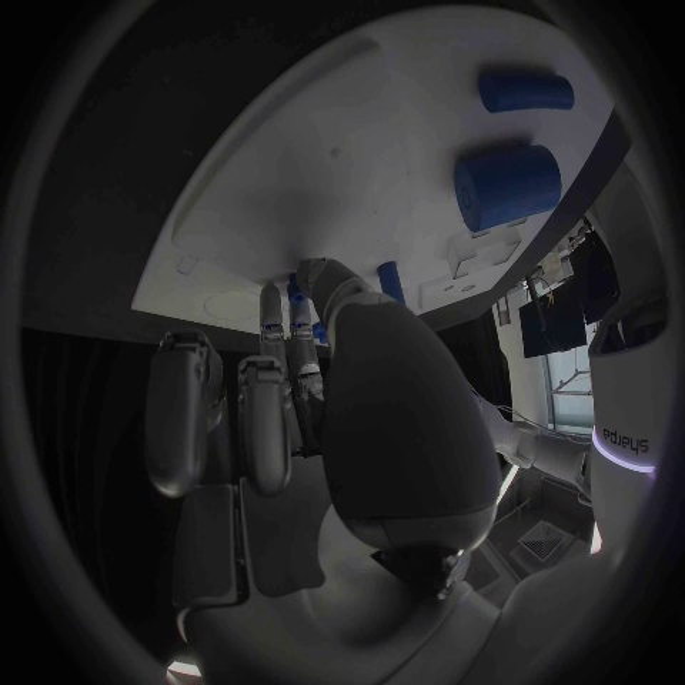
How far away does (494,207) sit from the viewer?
0.227 ft

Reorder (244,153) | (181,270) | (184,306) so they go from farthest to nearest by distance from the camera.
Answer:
1. (184,306)
2. (181,270)
3. (244,153)

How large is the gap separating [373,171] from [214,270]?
113 millimetres

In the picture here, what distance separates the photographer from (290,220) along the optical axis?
0.278ft

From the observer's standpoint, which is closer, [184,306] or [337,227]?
[337,227]

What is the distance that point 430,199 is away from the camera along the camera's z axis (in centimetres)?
10.0

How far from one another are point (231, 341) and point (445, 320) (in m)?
0.561

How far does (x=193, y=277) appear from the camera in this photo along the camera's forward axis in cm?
11.4

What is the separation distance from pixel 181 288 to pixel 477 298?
51.3cm

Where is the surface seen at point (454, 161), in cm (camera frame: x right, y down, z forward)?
(6.3, -7.8, 7.5)

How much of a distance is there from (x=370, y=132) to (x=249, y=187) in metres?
0.050

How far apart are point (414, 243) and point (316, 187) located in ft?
0.330

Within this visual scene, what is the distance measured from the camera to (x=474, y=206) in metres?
0.074

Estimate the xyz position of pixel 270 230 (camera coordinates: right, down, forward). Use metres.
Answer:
(-0.034, -0.045, 0.087)

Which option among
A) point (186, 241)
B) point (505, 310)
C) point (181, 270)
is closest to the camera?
point (186, 241)

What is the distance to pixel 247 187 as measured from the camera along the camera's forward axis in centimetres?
6.3

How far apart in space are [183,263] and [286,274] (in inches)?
2.82

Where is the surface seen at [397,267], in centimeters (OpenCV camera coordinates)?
(5.0, -5.0, 15.3)

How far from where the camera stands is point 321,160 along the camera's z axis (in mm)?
62

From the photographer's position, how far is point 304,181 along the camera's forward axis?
0.224 feet

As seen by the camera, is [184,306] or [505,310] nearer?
[184,306]

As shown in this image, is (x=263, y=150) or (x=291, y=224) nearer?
(x=263, y=150)

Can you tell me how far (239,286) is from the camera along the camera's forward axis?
143 mm
